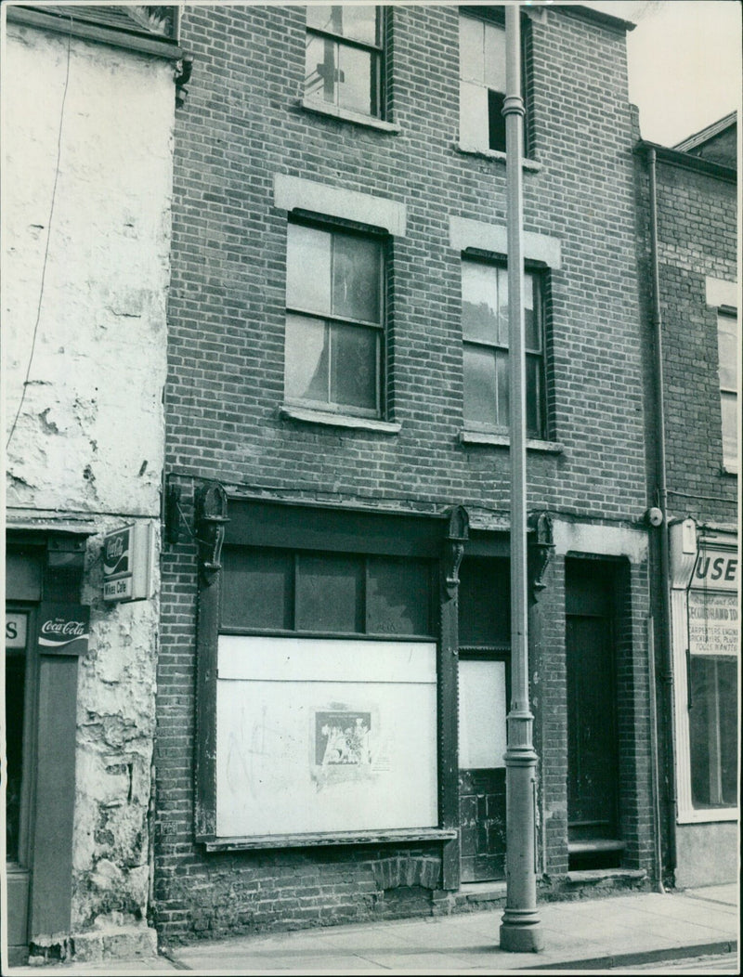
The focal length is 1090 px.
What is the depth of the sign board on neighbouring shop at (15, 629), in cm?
882.8
